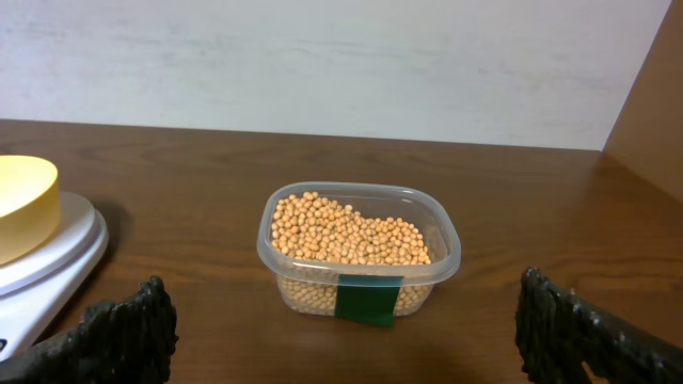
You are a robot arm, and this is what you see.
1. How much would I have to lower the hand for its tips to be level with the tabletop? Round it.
17 cm.
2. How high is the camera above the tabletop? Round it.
25 cm.
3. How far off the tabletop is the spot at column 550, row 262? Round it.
0 cm.
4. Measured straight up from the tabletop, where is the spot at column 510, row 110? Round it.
7 cm.
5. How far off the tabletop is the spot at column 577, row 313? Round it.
19 cm.
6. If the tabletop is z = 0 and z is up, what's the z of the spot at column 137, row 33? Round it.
15 cm.
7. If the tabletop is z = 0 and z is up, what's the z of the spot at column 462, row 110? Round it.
6 cm.
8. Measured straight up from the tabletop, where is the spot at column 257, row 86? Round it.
8 cm.
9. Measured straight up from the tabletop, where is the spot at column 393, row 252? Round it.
4 cm.
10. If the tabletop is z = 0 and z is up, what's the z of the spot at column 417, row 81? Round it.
11 cm.
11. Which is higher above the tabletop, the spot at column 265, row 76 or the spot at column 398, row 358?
The spot at column 265, row 76.
